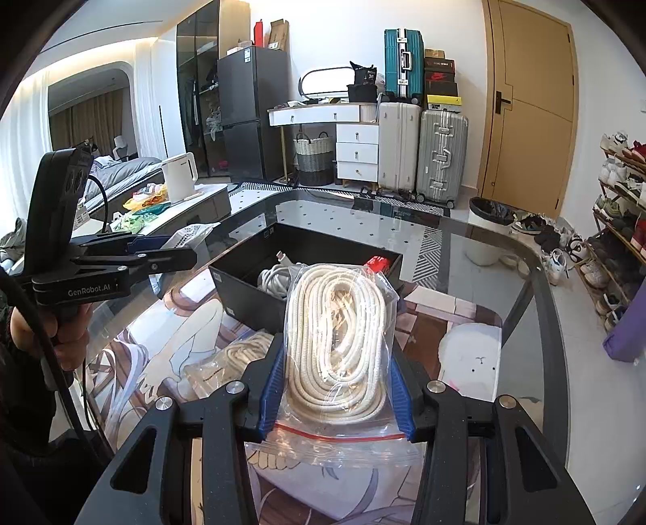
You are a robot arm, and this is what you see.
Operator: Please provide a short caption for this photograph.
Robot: A black gripper is positioned around a clear plastic bag of coiled white cord above a glass-topped table.
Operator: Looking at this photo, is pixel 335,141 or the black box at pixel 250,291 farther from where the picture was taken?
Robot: pixel 335,141
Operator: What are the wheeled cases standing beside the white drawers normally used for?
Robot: They are normally used for carrying clothing and personal belongings while travelling.
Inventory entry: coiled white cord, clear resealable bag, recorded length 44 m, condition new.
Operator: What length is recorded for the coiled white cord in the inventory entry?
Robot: The recorded length is 44 m.
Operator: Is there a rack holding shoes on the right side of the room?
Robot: Yes, there is.
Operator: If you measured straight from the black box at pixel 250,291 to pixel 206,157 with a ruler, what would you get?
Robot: about 293 cm
